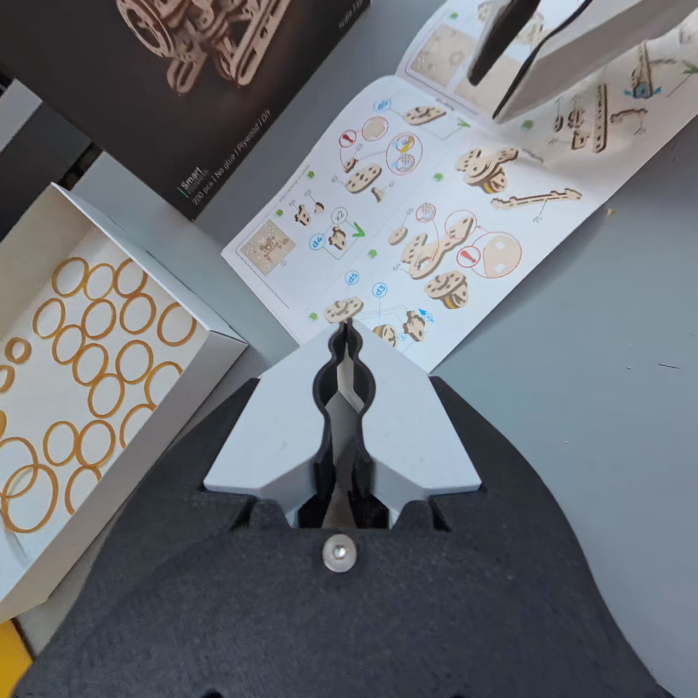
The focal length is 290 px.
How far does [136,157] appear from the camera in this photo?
0.15 meters

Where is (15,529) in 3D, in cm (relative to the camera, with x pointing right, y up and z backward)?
(-20.3, -11.0, -17.9)

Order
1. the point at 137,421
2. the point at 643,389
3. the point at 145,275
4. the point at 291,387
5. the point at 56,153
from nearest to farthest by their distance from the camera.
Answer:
the point at 291,387 → the point at 643,389 → the point at 137,421 → the point at 145,275 → the point at 56,153

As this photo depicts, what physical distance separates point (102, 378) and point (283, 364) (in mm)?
160

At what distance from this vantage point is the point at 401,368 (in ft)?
0.33

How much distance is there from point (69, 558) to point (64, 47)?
0.770ft

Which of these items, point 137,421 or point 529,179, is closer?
point 529,179

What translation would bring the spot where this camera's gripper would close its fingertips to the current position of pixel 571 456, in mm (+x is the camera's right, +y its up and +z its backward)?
(93, -59, 31)

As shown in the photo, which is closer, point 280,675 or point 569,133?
point 280,675

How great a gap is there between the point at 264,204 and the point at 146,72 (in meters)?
0.07

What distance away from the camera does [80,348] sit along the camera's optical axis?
0.643 ft

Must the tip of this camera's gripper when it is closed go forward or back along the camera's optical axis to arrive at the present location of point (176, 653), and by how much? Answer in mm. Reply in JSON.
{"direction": "back", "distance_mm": 113}

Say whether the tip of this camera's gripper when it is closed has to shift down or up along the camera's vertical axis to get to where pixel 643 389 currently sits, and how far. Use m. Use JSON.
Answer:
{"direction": "down", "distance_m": 0.031}

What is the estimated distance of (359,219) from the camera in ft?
0.53

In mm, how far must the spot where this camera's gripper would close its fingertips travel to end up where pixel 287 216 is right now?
78

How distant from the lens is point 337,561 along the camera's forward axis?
0.176ft

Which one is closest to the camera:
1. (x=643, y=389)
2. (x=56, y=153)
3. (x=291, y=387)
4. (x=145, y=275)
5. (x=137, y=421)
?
(x=291, y=387)

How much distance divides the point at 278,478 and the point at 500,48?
0.608 feet

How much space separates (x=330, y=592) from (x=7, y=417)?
0.28 m

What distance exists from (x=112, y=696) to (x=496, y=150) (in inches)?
8.35

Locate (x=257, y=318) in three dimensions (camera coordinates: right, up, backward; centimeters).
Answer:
(-5.3, 1.8, -17.0)

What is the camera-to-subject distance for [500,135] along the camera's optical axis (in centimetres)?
15.1

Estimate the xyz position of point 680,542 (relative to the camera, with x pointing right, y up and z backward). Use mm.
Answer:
(122, -71, -108)

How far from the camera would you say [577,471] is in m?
0.12

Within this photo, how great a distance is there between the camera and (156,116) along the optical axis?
0.15 m

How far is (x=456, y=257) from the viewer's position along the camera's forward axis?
0.469 feet

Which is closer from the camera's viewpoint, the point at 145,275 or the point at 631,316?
the point at 631,316
